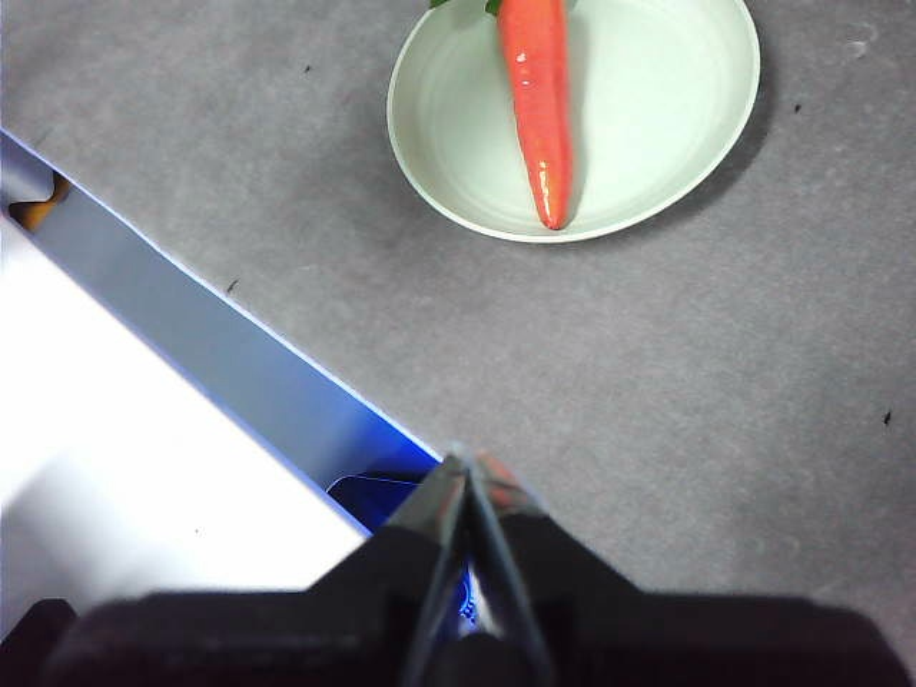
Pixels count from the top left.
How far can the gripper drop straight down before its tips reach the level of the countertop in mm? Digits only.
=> 179
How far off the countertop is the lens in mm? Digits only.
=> 310
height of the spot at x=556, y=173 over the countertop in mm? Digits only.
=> 23
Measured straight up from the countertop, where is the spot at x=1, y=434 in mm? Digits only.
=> 0
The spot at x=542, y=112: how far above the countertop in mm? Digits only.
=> 31
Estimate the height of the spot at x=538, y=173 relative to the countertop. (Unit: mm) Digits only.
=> 23
